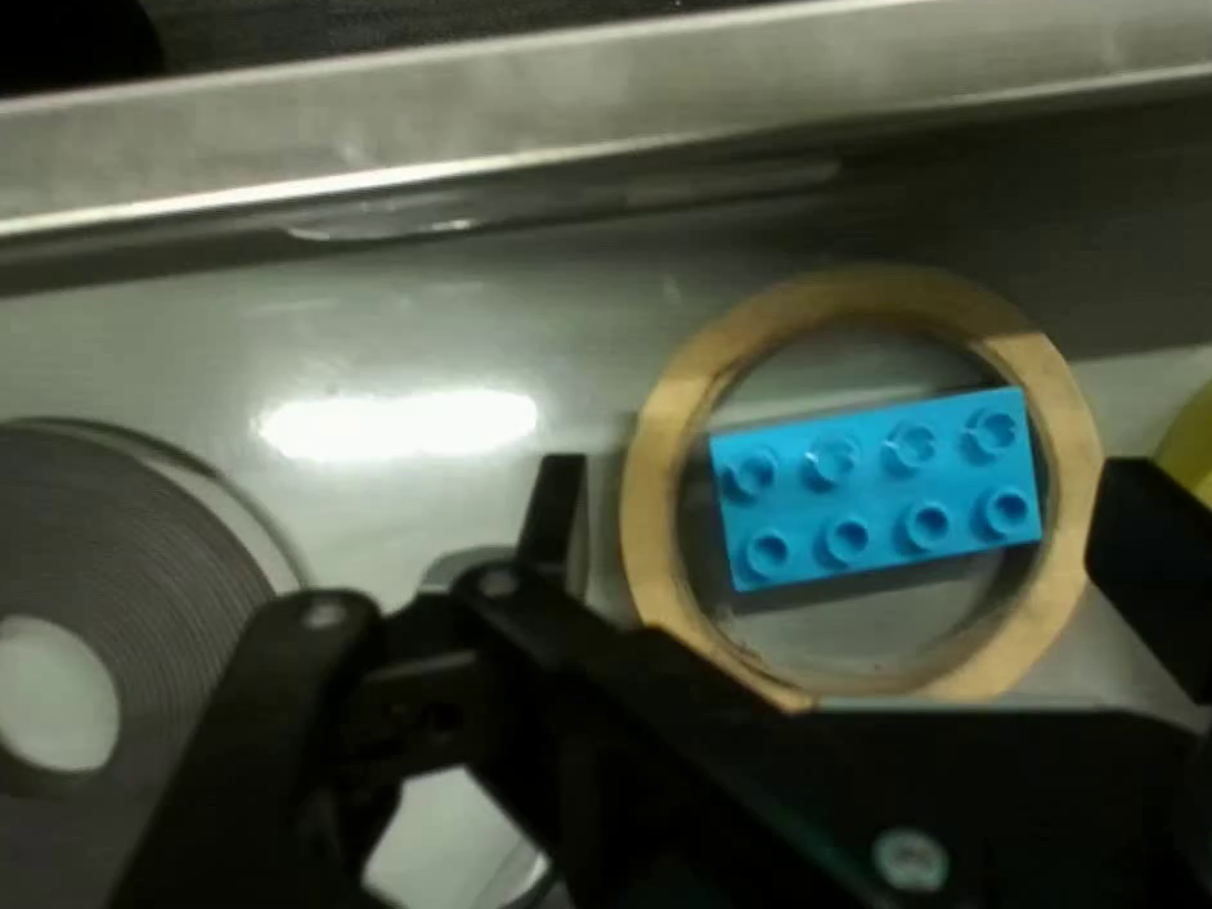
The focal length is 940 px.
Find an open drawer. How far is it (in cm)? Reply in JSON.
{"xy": [618, 113], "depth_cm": 16.2}
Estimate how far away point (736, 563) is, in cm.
22.7
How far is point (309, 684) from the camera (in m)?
0.09
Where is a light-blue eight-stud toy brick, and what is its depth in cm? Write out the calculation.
Pixel: (880, 486)
Endpoints: (716, 516), (1034, 464)
Apparent span = sqrt((1034 - 716)**2 + (516 - 464)**2) = 322 px
True span ~ 7.6 cm
Depth = focal length * true span / apparent span = 940 * 7.6 / 322 = 22.2 cm
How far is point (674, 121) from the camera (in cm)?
16.2
